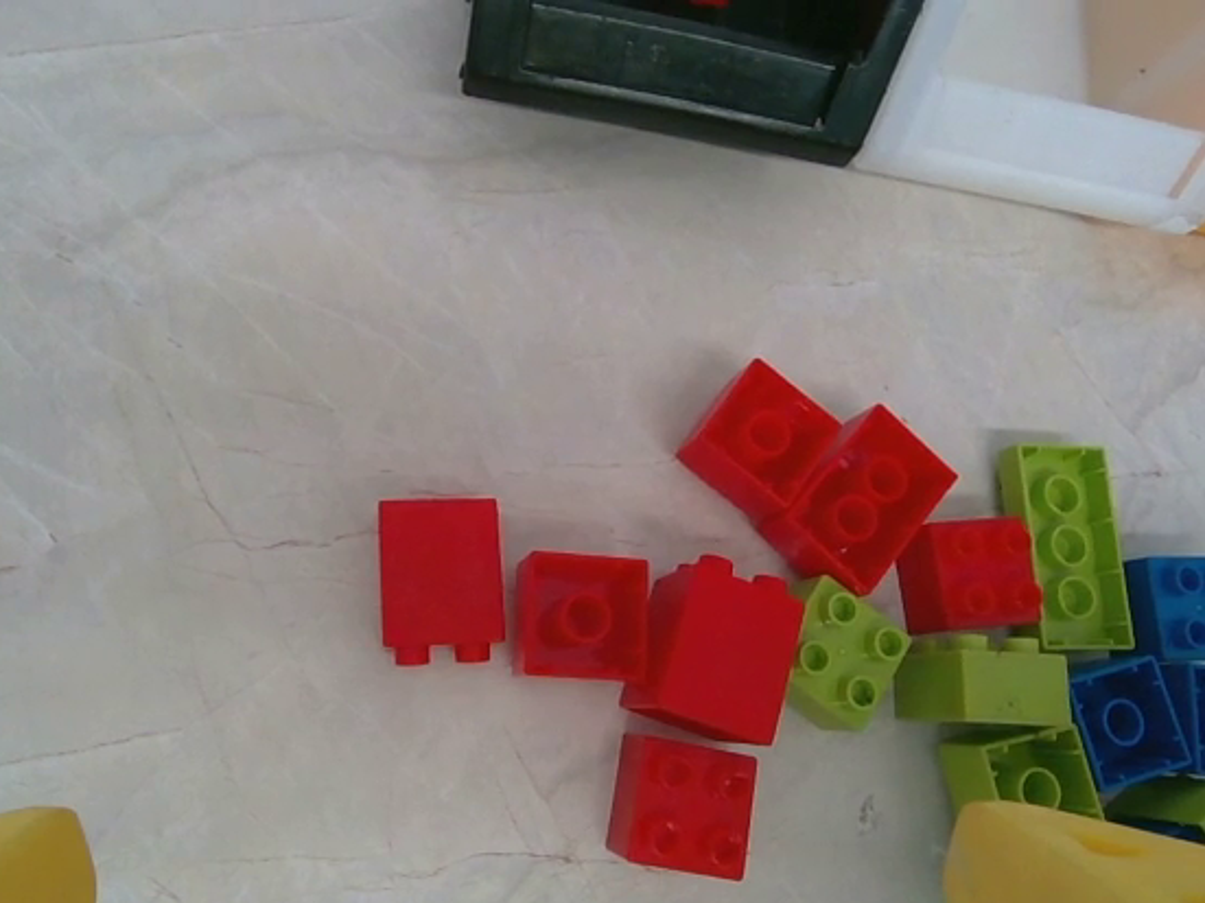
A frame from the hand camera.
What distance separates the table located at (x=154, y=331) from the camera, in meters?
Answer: 0.238 m
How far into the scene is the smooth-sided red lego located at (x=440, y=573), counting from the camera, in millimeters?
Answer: 223 mm
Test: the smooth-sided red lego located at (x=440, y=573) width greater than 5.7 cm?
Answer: No
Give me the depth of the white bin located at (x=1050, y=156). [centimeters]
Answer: 25.9 cm
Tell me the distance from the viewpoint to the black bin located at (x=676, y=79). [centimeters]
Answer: 24.3 cm
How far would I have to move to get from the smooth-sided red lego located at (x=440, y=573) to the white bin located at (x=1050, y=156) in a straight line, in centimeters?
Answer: 22.4 cm
